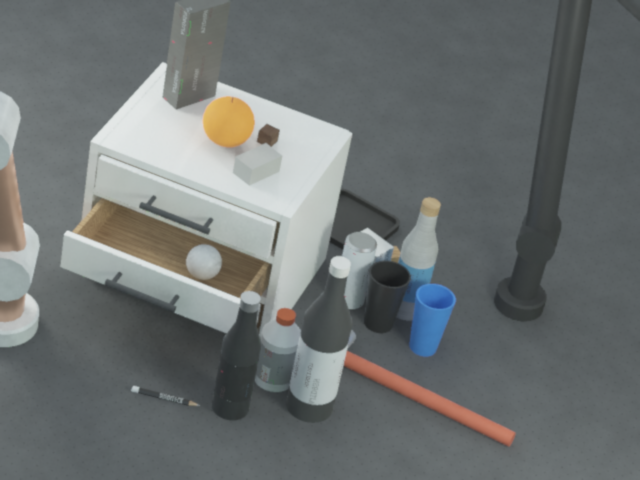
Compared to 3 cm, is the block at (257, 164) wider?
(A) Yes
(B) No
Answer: (A)
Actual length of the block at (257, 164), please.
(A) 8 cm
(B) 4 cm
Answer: (A)
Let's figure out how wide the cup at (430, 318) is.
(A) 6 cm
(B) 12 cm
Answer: (A)
